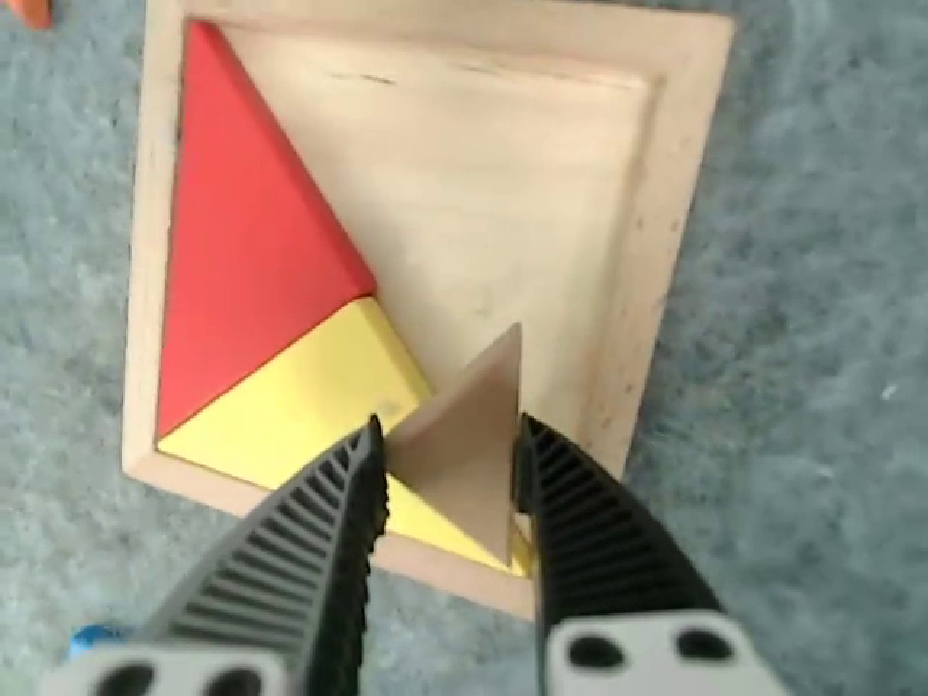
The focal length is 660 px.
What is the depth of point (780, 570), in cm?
14.7
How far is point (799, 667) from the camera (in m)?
0.152
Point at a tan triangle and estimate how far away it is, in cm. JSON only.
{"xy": [467, 479], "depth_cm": 12.5}
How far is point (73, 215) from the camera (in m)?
0.196
